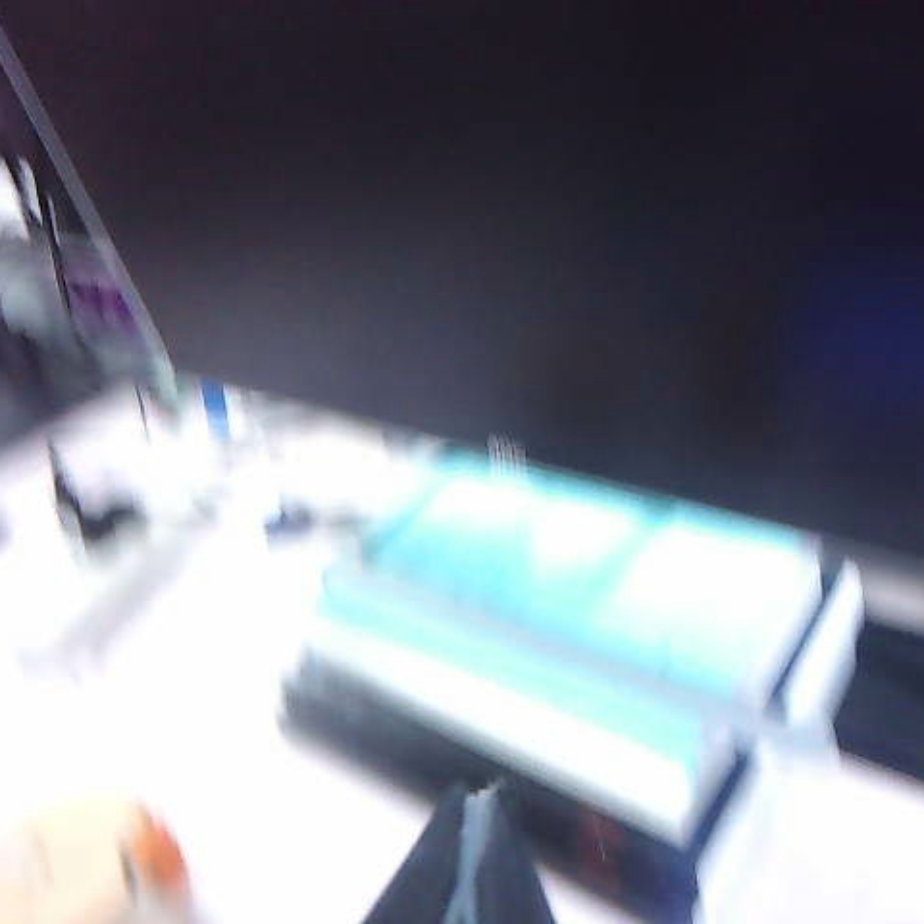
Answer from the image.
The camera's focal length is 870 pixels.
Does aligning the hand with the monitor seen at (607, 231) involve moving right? Yes
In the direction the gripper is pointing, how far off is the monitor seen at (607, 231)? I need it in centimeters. 25.1
